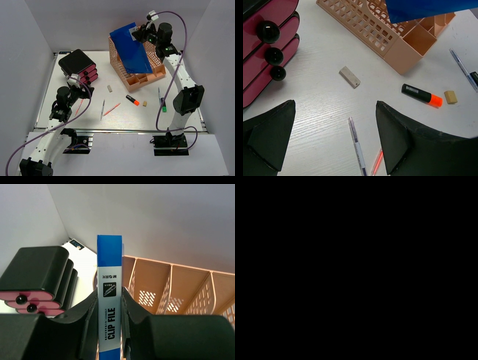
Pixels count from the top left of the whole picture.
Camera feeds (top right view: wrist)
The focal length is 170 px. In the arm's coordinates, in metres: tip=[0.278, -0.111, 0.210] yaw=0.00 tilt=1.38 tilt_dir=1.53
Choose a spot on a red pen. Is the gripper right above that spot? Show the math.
Red pen: pixel (376, 163)
Spot straight below the gripper: (313, 141)
Offset right in the picture ≈ 0.127 m
Offset up in the picture ≈ -0.039 m
Picture right, in the arm's axes = (cos(yaw), sin(yaw)) = (cos(0.00), sin(0.00)) = (1.000, 0.000)
Picture up, in the arm's axes = (-sin(yaw), cos(yaw)) = (0.000, 1.000)
Move = offset right × picture right + offset up × picture up = 0.127 × (1.000, 0.000) + (-0.039) × (0.000, 1.000) = (0.127, -0.039) m
Target = tip + move = (0.278, -0.111) + (0.127, -0.039) = (0.405, -0.150) m
Length of the move = √(0.127² + (-0.039)²) = 0.133 m
Lined up (within 0.02 m)? 0.133 ≥ 0.02, so no
